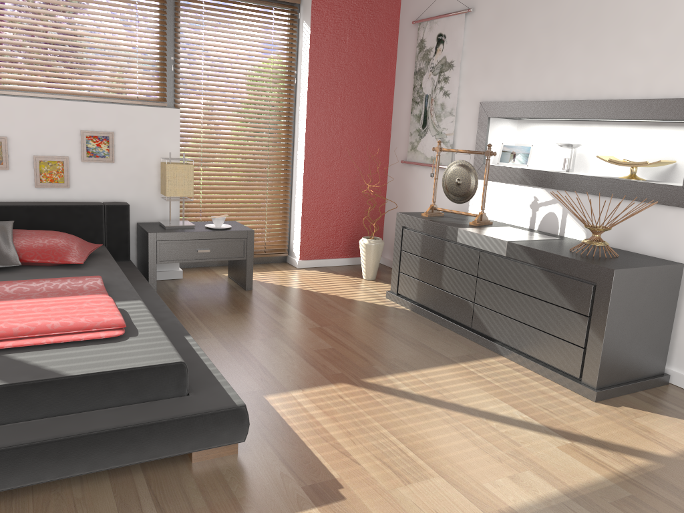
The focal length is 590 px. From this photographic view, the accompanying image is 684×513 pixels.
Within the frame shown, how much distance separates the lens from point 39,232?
332 centimetres

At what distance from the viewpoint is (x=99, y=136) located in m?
3.86

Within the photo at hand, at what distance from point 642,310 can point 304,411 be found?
1608mm

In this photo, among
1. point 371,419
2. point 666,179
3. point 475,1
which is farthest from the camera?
point 475,1

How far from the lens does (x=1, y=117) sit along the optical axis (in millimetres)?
3580

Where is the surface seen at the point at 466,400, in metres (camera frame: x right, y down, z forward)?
(0.55, 0.63, 2.59)

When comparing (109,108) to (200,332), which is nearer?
(200,332)

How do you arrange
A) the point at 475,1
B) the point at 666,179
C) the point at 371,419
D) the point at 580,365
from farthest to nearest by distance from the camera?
the point at 475,1
the point at 666,179
the point at 580,365
the point at 371,419

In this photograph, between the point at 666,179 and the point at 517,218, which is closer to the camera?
the point at 666,179

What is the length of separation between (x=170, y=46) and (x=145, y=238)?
1461 millimetres

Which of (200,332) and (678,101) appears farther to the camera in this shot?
(200,332)

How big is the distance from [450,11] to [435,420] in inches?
122

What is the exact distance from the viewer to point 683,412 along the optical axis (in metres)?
2.61

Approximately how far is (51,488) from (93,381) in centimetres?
33

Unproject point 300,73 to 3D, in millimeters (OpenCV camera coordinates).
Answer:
(-330, -1445, 4685)

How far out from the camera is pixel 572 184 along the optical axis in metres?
3.39

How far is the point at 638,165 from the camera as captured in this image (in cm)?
309

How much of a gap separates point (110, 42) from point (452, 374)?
3.15 meters

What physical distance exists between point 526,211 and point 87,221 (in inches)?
109

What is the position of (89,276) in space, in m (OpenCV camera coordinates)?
(-1.22, 0.10, 2.86)

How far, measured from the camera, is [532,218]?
3.69 m

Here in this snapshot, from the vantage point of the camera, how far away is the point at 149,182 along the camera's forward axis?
160 inches

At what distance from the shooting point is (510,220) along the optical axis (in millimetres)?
3852
